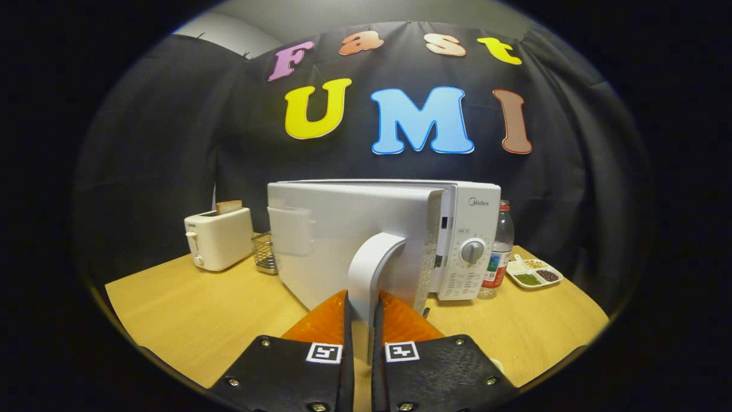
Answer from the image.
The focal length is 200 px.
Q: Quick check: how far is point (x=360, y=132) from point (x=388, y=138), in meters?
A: 0.106 m.
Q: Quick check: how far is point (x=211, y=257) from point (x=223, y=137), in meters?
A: 0.802 m.
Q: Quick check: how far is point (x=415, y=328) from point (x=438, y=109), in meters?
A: 0.712 m.
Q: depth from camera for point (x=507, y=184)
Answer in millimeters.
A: 568 mm.
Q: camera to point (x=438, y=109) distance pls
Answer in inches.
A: 22.8 in.
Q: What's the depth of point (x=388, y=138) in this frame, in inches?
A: 25.4 in.
